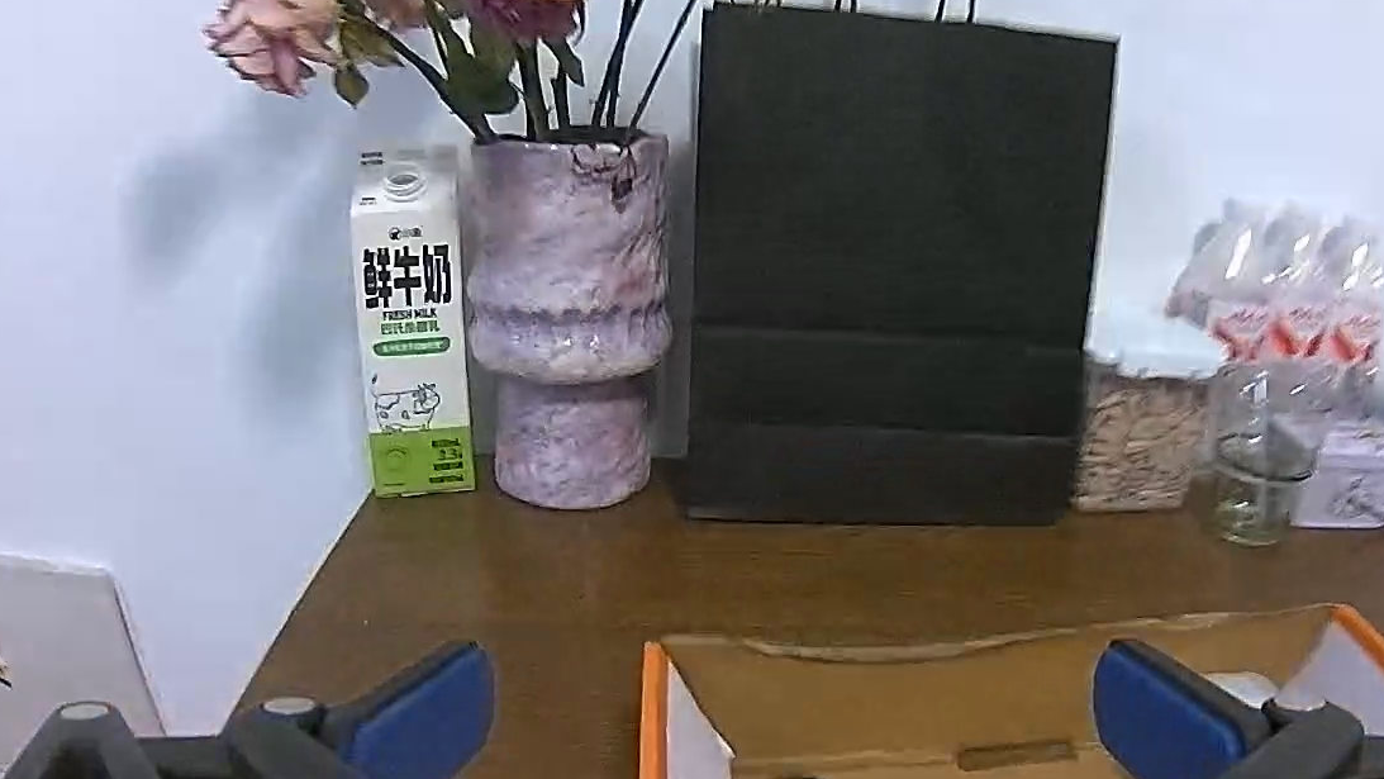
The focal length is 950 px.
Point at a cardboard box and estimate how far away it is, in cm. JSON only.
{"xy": [989, 775], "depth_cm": 39.7}
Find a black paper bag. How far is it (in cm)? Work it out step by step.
Location: (898, 181)
Edges: (879, 521), (910, 18)
Size in pixels = √((910 - 879)² + (521 - 18)²) = 504 px
Actual size ≈ 32.5 cm
Distance from the camera = focal length × actual size / size in pixels = 950 × 32.5 / 504 = 61.3 cm
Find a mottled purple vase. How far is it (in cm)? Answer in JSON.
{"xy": [566, 290], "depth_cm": 55.4}
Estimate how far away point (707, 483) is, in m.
0.614
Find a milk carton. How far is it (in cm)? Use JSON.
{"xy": [405, 204], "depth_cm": 55.9}
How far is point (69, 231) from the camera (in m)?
0.626
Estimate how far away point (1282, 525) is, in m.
0.630
